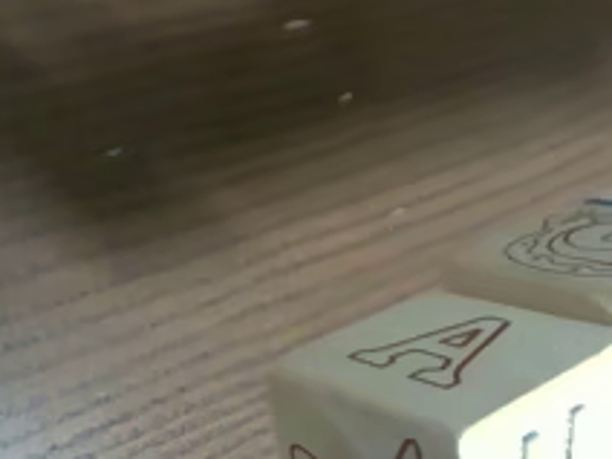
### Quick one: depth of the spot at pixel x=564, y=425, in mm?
Around 96 millimetres.

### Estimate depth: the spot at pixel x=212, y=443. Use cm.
Around 17.5 centimetres.

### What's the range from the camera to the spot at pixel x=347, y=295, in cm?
Around 19.2 centimetres.

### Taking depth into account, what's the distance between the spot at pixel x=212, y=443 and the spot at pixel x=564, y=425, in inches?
Around 3.6 inches.

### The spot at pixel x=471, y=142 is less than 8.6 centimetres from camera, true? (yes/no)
No.

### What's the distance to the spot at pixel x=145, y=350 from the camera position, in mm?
Around 166 millimetres.

